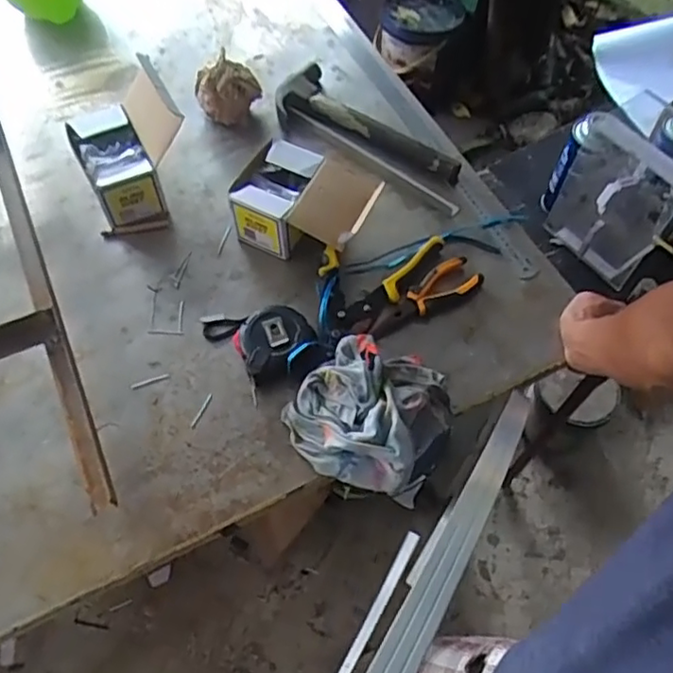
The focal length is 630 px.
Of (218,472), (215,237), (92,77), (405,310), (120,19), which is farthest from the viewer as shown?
(120,19)

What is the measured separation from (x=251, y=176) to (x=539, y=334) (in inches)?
15.78

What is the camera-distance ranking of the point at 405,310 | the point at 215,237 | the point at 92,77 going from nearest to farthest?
the point at 405,310 → the point at 215,237 → the point at 92,77

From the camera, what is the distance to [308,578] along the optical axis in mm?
1352

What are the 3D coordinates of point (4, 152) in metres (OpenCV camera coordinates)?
(-0.407, -0.225, 0.773)

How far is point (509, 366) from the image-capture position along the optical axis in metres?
0.740

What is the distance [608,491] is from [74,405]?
49.97 inches

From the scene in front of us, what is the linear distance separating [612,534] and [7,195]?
1.362 meters

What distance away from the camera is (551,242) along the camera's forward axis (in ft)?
3.509

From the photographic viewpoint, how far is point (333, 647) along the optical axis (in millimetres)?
1282

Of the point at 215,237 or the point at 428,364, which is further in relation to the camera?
the point at 215,237

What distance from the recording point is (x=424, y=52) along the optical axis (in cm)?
172.4

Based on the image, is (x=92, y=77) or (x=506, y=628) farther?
(x=506, y=628)

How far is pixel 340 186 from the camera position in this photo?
77.4 centimetres

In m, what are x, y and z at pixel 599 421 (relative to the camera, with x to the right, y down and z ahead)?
(0.553, 0.178, 1.325)

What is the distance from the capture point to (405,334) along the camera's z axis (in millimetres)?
741

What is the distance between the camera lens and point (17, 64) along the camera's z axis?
105.6cm

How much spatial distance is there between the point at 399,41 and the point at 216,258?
114.2 cm

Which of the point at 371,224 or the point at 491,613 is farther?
the point at 491,613

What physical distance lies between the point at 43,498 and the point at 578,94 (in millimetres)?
1963

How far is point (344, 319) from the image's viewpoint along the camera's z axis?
743 millimetres

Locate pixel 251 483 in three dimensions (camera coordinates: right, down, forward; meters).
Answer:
(-0.089, 0.155, 0.665)

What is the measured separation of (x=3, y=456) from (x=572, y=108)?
1.937m
